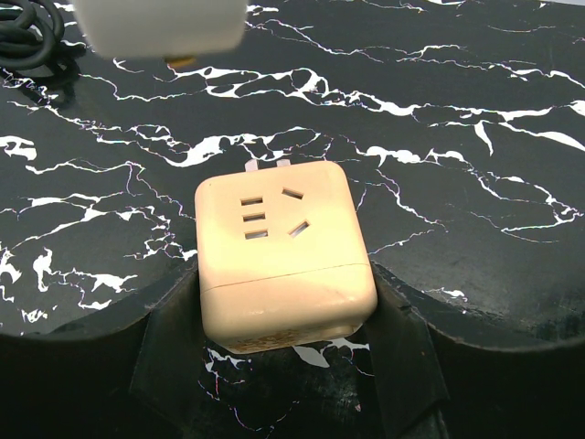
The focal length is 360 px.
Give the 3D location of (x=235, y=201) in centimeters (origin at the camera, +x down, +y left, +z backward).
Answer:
(-0.7, 2.0, -12.3)

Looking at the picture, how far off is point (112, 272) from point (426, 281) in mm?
154

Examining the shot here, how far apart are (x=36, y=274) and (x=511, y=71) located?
0.968 feet

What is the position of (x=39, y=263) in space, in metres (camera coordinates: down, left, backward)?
(0.021, 0.132, -0.183)

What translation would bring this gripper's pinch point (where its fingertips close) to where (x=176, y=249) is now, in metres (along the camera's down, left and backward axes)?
(-0.006, 0.058, -0.033)

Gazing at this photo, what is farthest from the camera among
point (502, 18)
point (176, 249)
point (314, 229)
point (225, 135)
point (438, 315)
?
point (502, 18)

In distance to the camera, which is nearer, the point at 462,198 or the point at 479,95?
the point at 462,198

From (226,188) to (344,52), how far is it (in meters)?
0.158

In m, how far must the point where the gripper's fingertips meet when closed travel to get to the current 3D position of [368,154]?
0.088

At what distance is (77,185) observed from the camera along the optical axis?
0.203 meters

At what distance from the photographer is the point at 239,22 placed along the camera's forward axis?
10.01 inches

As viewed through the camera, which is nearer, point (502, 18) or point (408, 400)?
point (408, 400)

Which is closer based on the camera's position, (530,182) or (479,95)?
(530,182)

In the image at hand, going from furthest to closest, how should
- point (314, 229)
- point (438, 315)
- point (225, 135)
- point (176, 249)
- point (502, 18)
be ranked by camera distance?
point (502, 18)
point (225, 135)
point (176, 249)
point (314, 229)
point (438, 315)

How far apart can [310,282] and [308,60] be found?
0.175m

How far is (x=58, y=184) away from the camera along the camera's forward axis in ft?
0.670

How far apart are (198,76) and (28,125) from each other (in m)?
0.113

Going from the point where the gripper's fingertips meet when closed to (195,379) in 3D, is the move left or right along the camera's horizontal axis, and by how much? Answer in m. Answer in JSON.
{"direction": "left", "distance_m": 0.031}

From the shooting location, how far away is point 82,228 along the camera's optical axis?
0.191 metres

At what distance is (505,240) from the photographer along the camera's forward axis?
17.3 centimetres

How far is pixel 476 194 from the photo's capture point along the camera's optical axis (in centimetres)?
18.4

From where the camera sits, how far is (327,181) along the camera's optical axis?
127 millimetres

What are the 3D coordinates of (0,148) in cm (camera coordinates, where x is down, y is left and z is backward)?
(-4.6, 18.2, -21.8)

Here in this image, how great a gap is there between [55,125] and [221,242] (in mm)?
180

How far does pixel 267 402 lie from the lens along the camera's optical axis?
0.490 ft

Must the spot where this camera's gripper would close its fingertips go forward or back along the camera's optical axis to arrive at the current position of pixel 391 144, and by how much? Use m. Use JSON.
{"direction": "forward", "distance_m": 0.052}

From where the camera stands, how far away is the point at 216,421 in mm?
148
